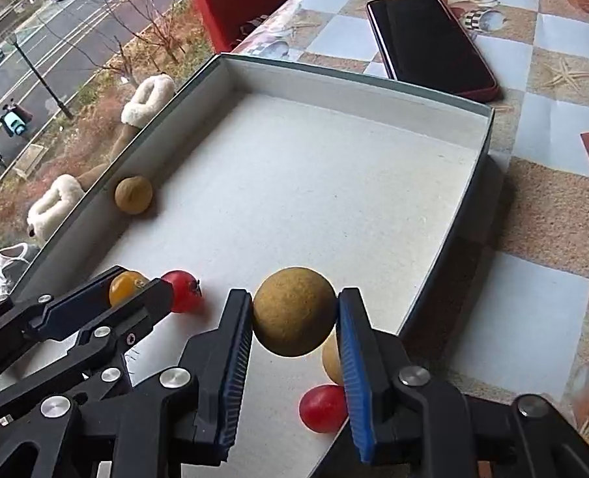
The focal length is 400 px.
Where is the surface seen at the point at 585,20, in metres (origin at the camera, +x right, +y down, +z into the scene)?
(0.271, -0.193, 0.255)

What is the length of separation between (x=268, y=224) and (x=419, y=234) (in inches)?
3.34

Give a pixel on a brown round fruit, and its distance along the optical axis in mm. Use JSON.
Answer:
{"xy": [294, 320], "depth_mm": 110}

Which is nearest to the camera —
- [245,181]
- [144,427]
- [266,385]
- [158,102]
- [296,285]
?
[144,427]

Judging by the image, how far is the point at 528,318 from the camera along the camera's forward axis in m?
0.164

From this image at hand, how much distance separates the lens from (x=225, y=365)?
0.085 meters

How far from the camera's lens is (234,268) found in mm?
218

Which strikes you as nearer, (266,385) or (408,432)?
(408,432)

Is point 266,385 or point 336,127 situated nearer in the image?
point 266,385

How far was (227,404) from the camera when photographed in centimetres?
7.7

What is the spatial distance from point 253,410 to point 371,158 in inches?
6.15

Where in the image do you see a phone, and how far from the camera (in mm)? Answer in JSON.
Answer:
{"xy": [432, 53], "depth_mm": 265}

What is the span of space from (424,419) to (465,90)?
0.764 ft

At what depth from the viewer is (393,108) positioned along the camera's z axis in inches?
9.21

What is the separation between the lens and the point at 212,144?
0.278m

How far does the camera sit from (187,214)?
0.248m

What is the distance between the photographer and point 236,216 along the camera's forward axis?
0.237 m

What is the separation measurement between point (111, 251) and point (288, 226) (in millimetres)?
123

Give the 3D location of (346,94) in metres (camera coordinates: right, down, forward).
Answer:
(0.034, -0.094, 0.247)
